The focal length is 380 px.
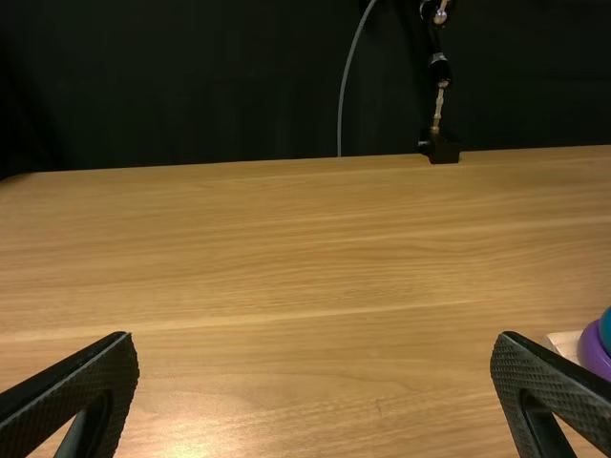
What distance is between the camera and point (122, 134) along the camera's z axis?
65.3 centimetres

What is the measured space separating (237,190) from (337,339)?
0.957ft

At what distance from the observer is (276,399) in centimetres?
24.8

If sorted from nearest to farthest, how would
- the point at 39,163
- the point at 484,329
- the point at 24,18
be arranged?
1. the point at 484,329
2. the point at 24,18
3. the point at 39,163

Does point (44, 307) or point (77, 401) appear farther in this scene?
point (44, 307)

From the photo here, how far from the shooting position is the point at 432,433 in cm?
22.6

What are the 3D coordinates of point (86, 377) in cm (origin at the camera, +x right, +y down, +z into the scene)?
(-4.0, 2.7, 6.6)

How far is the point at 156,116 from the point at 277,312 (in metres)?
0.482

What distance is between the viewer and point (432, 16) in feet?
1.582

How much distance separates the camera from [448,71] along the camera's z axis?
1.879ft

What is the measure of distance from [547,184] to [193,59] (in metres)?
0.570

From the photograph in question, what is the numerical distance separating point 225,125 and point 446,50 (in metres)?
0.403

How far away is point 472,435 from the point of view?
224 mm

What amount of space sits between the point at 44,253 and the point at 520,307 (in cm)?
47.1

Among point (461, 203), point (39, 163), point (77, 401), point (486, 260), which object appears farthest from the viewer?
point (39, 163)

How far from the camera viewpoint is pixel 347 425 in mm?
231

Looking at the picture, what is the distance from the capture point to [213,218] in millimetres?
454

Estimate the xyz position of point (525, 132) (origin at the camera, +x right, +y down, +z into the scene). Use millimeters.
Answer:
(418, -184, 715)

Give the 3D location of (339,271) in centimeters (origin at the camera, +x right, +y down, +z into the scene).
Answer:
(3.0, 4.3, 36.3)

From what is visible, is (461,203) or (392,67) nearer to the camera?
(461,203)

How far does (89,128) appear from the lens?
25.36 inches

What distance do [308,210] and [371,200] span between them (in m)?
0.084

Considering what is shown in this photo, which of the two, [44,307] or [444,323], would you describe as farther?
[44,307]
